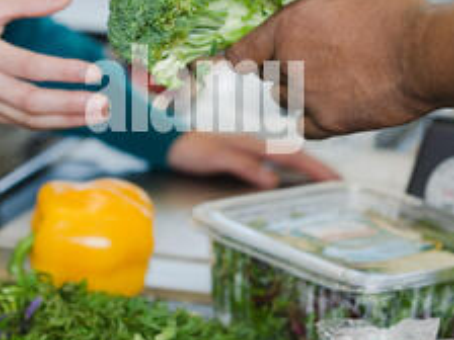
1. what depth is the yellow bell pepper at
Approximately 123.3cm.
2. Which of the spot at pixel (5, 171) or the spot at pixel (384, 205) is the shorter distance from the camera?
The spot at pixel (384, 205).
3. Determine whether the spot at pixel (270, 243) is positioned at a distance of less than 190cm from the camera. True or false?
True
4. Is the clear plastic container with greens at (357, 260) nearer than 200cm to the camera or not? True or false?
True
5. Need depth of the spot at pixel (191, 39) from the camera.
About 105.5cm.
